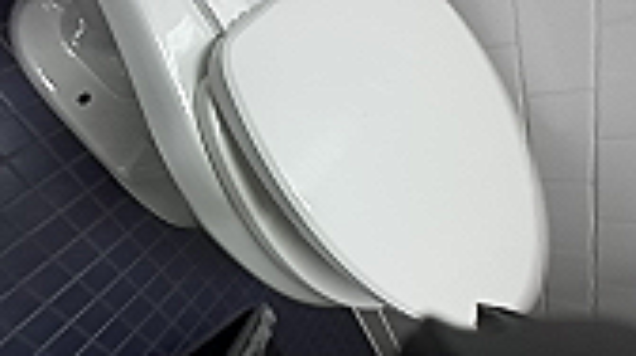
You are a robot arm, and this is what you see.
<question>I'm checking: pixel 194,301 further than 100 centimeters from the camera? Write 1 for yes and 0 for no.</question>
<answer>0</answer>
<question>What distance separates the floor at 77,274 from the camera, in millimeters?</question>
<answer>Depth: 541 millimeters.</answer>
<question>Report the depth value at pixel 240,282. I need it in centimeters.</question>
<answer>It's 76.6 centimeters away.</answer>
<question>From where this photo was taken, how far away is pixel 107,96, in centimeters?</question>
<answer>Approximately 55.3 centimeters.</answer>
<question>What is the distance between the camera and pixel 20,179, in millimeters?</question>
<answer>Around 491 millimeters.</answer>
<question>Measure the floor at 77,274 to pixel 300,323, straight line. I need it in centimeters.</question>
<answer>I get 55.2 centimeters.</answer>
